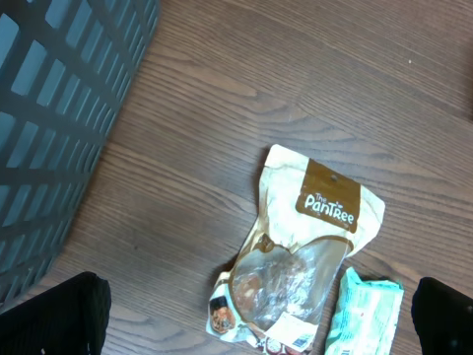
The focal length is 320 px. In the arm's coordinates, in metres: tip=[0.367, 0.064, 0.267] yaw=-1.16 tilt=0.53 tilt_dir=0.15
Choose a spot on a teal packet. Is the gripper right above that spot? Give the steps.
Teal packet: pixel (363, 328)
Where the gripper would land: (221, 220)
Error right in the picture ~ 0.158 m
Error up in the picture ~ -0.120 m
Picture right, in the arm's axes = (cos(yaw), sin(yaw)) = (cos(-1.16), sin(-1.16)) = (0.399, -0.917)
Picture up, in the arm's axes = (-sin(yaw), cos(yaw)) = (0.917, 0.399)
Move = error right * picture right + error up * picture up = 0.158 * (0.399, -0.917) + (-0.120) * (0.917, 0.399) = (-0.047, -0.193) m
New position = tip + move = (0.367, 0.064) + (-0.047, -0.193) = (0.320, -0.129) m
Length of the move = sqrt((-0.047)**2 + (-0.193)**2) = 0.199 m
Lined up (within 0.02 m)? 0.199 >= 0.02, so no
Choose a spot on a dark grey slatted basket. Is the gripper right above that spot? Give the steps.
Dark grey slatted basket: pixel (41, 57)
Where the gripper would land: (221, 220)
Error right in the picture ~ -0.102 m
Error up in the picture ~ 0.099 m
Picture right, in the arm's axes = (cos(yaw), sin(yaw)) = (cos(-1.16), sin(-1.16)) = (0.399, -0.917)
Picture up, in the arm's axes = (-sin(yaw), cos(yaw)) = (0.917, 0.399)
Move = error right * picture right + error up * picture up = -0.102 * (0.399, -0.917) + 0.099 * (0.917, 0.399) = (0.050, 0.133) m
New position = tip + move = (0.367, 0.064) + (0.050, 0.133) = (0.417, 0.197) m
Length of the move = sqrt(0.050**2 + 0.133**2) = 0.142 m
Lined up (within 0.02 m)? 0.142 >= 0.02, so no
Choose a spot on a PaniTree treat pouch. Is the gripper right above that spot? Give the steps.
PaniTree treat pouch: pixel (319, 218)
Where the gripper would land: (221, 220)
Error right in the picture ~ 0.099 m
Error up in the picture ~ 0.006 m
Picture right, in the arm's axes = (cos(yaw), sin(yaw)) = (cos(-1.16), sin(-1.16)) = (0.399, -0.917)
Picture up, in the arm's axes = (-sin(yaw), cos(yaw)) = (0.917, 0.399)
Move = error right * picture right + error up * picture up = 0.099 * (0.399, -0.917) + 0.006 * (0.917, 0.399) = (0.045, -0.088) m
New position = tip + move = (0.367, 0.064) + (0.045, -0.088) = (0.412, -0.024) m
Length of the move = sqrt(0.045**2 + (-0.088)**2) = 0.099 m
Lined up (within 0.02 m)? 0.099 >= 0.02, so no
